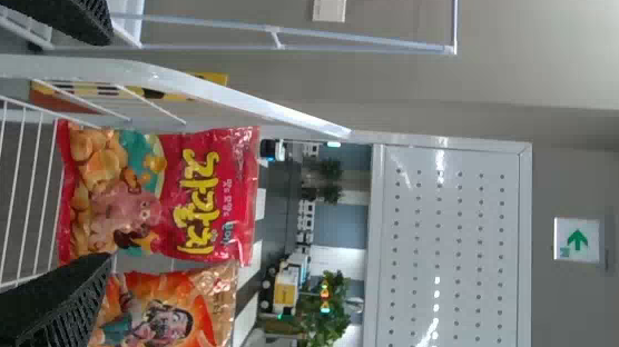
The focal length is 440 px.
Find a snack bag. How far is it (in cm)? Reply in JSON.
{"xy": [174, 196], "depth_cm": 49.0}
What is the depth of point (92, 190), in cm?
46.7
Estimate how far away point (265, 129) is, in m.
0.563
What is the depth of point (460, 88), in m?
1.545
